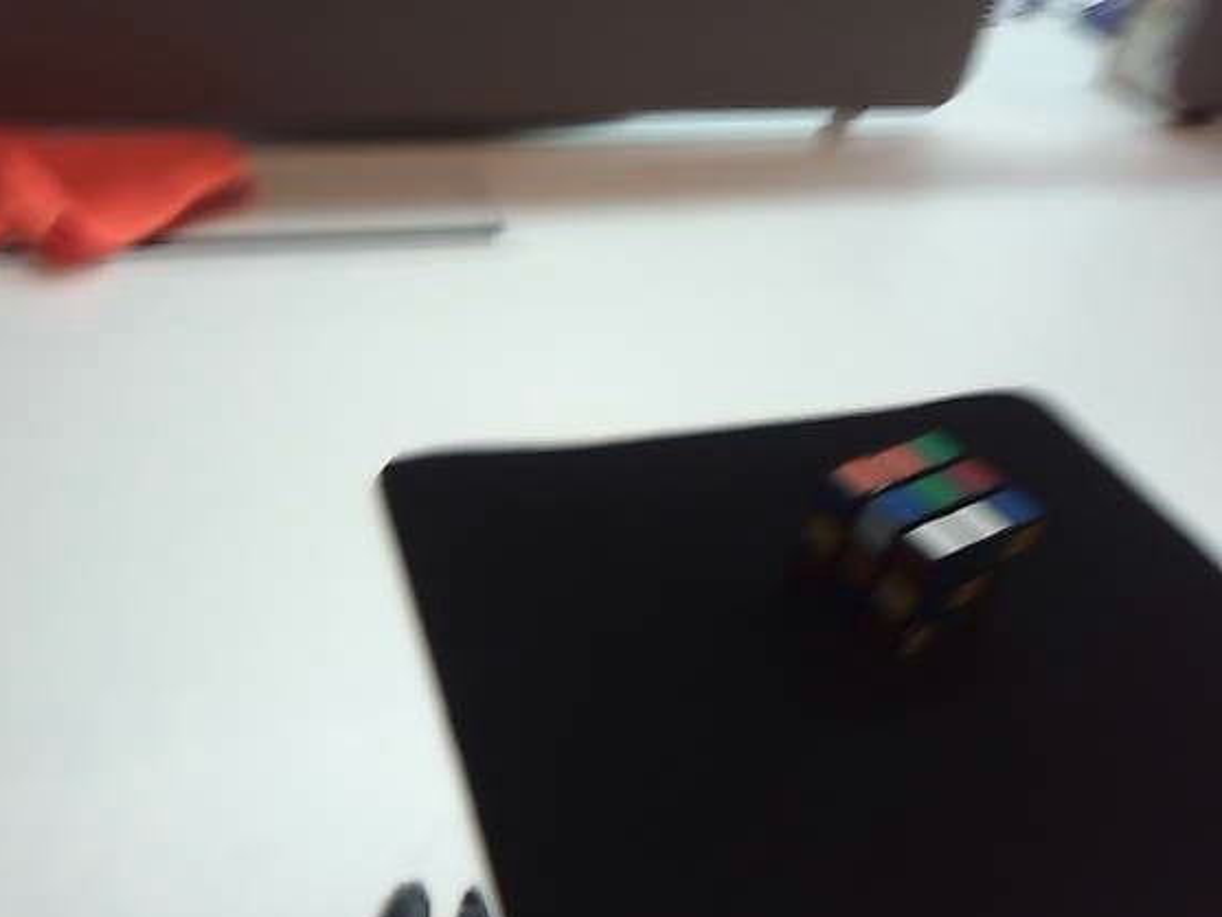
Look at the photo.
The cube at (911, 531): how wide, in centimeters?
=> 7.6 centimeters.
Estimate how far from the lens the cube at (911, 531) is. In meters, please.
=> 0.359 meters.
